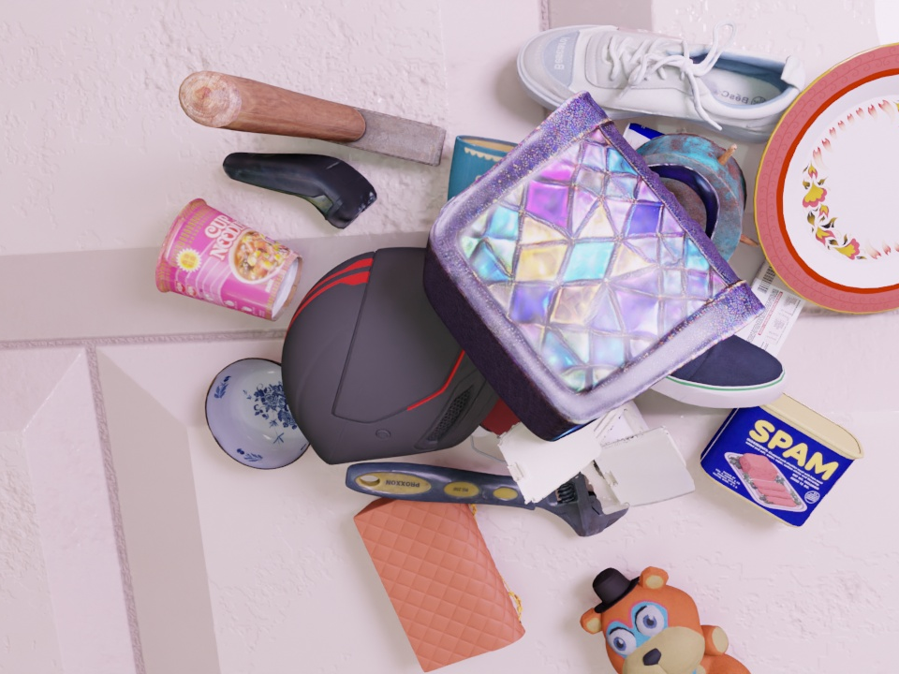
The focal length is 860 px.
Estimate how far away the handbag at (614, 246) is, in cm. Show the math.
Edges: (486, 173), (659, 383)
Real size ~ 20.3 cm
Size in the image = sqrt((659 - 486)**2 + (383 - 173)**2) = 272 px
Depth = focal length * real size / size in the image = 860 * 20.3 / 272 = 64.2 cm
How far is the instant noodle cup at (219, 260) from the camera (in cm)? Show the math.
Edges: (165, 237), (293, 291)
Real size ~ 13.2 cm
Size in the image = sqrt((293 - 165)**2 + (291 - 237)**2) = 139 px
Depth = focal length * real size / size in the image = 860 * 13.2 / 139 = 81.7 cm
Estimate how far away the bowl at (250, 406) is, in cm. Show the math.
Edges: (233, 362), (272, 469)
Real size ~ 11.4 cm
Size in the image = sqrt((272 - 233)**2 + (469 - 362)**2) = 114 px
Depth = focal length * real size / size in the image = 860 * 11.4 / 114 = 86.0 cm
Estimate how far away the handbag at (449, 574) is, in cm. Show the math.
Edges: (383, 498), (459, 662)
Real size ~ 18.0 cm
Size in the image = sqrt((459 - 383)**2 + (662 - 498)**2) = 181 px
Depth = focal length * real size / size in the image = 860 * 18.0 / 181 = 85.5 cm
